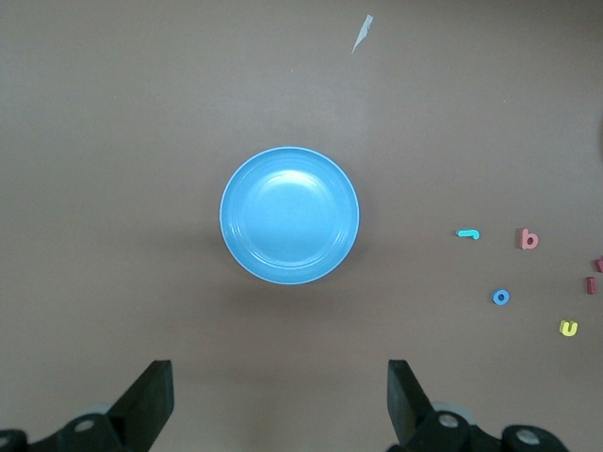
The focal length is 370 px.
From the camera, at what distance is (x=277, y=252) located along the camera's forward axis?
543 mm

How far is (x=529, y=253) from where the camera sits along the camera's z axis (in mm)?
568

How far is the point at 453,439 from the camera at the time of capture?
9.6 cm

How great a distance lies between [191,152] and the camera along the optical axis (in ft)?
1.711

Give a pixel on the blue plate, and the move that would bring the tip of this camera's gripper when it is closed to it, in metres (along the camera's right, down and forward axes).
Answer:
(290,215), offset (-0.010, -0.084, 0.372)

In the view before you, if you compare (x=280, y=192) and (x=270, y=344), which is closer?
(x=280, y=192)

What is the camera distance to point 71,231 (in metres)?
0.533

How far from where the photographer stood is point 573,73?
1.721 feet

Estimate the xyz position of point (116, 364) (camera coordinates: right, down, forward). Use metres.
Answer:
(-0.297, 0.213, 0.571)

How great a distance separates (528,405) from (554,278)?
0.224 meters

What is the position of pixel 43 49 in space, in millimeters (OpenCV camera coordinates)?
(-353, -245, 491)

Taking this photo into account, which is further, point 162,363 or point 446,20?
point 446,20

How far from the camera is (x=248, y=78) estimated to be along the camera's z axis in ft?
1.666

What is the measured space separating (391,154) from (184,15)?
0.345 metres

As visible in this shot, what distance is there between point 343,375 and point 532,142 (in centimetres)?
46.1

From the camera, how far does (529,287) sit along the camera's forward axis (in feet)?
1.898

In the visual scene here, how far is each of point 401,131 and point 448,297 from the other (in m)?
0.267
